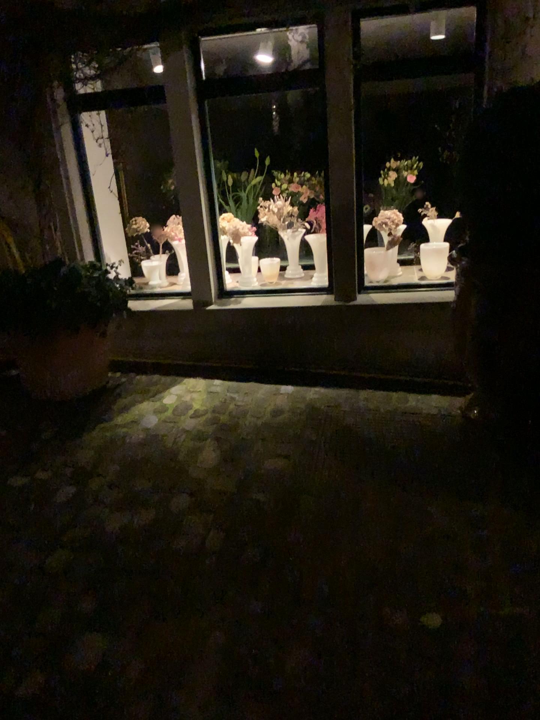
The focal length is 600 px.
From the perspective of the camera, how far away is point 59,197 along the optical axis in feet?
10.9

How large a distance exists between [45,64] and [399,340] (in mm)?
2246

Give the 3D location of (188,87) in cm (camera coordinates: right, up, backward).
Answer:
(-41, 136, -308)

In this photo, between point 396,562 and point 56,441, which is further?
point 56,441

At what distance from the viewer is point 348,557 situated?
1.95m

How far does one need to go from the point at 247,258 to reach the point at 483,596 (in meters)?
2.35

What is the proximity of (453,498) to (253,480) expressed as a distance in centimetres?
77

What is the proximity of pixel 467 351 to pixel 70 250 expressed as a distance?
2221mm

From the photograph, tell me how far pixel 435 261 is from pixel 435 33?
1183 mm

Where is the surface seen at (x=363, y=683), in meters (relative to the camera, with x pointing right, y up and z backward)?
(0.24, -0.83, -1.50)

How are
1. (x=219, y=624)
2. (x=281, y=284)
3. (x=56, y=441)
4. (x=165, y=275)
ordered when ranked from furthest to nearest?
1. (x=165, y=275)
2. (x=281, y=284)
3. (x=56, y=441)
4. (x=219, y=624)

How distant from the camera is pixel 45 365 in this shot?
2.96 metres

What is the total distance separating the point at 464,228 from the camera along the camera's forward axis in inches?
99.7

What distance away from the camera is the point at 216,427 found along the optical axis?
2814mm

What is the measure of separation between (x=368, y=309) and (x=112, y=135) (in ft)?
5.25

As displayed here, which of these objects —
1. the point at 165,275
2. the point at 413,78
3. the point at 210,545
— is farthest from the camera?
the point at 165,275

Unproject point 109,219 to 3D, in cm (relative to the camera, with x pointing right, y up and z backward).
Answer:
(-104, 86, -389)

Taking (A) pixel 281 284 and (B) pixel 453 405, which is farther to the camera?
(A) pixel 281 284

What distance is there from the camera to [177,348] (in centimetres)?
348

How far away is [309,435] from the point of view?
8.95 feet

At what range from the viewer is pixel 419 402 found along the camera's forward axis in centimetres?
304

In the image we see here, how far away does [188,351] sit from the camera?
3467 millimetres

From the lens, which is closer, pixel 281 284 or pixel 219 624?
pixel 219 624
